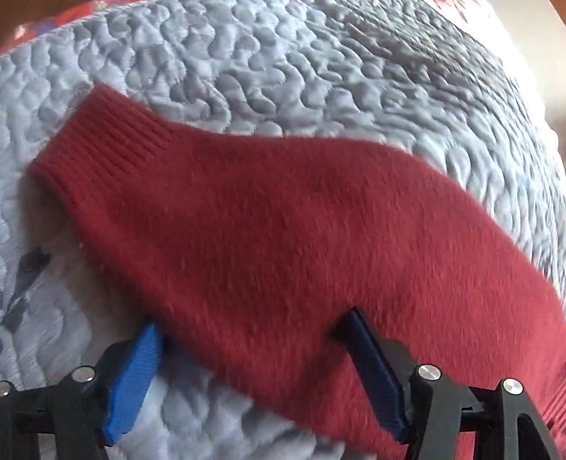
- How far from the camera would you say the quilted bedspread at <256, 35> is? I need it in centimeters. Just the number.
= 21.1
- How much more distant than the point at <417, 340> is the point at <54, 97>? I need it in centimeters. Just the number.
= 2.3
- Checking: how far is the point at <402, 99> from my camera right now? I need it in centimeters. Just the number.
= 19.3
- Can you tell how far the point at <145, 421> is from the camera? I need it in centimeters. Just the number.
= 9.1
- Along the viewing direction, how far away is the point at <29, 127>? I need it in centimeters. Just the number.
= 13.8
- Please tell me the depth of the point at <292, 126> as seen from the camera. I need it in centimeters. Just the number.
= 18.5
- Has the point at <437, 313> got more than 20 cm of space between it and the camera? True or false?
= false
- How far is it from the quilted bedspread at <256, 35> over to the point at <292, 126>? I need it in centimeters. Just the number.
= 9.6
